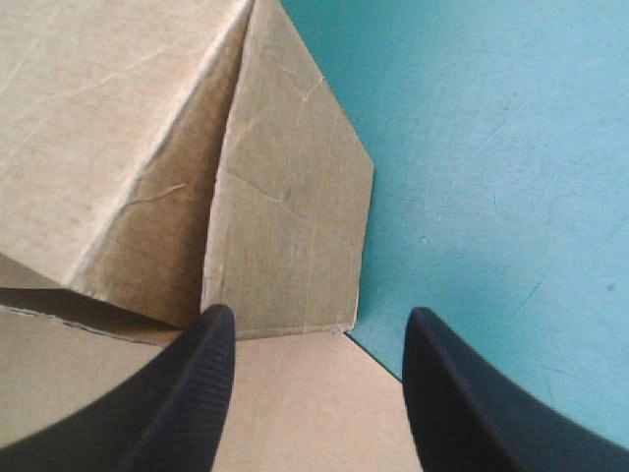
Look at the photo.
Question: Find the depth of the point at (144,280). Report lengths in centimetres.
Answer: The depth is 13.3 cm.

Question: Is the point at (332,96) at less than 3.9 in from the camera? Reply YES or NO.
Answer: NO.

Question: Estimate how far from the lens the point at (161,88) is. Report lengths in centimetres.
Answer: I'd say 13.5 cm.

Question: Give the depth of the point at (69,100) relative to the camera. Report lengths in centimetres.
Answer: Its depth is about 13.9 cm.

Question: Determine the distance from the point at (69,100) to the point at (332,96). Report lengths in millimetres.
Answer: Around 112 mm.

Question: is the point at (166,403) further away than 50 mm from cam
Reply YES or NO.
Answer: YES.

